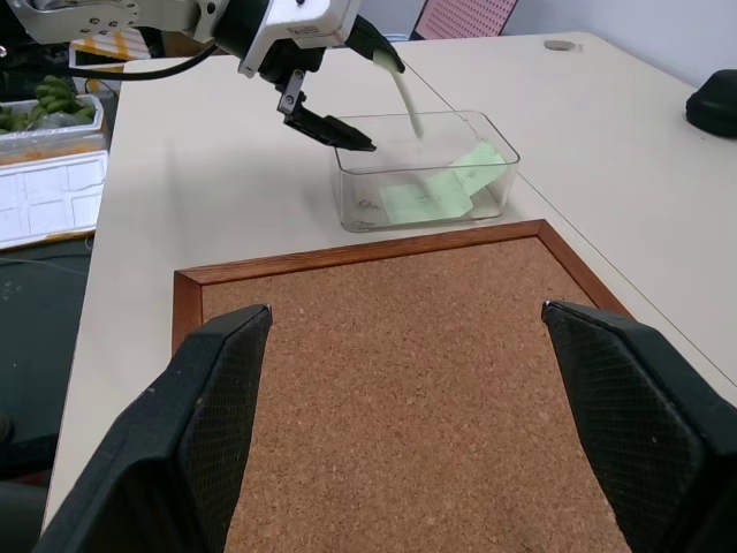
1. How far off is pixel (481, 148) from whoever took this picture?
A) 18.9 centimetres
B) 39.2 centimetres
B
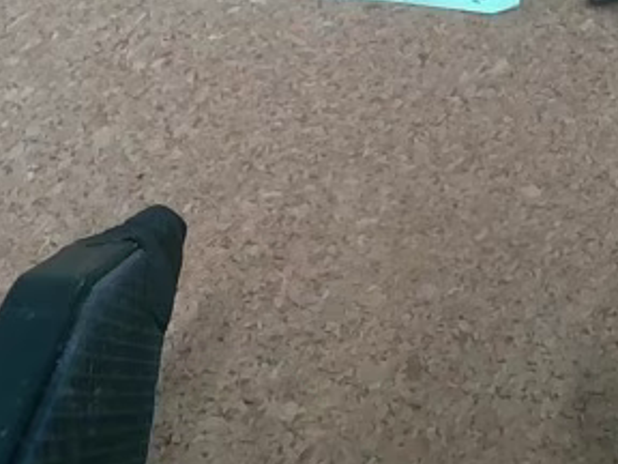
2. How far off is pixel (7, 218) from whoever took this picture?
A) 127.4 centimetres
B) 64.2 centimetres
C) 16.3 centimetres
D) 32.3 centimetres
C
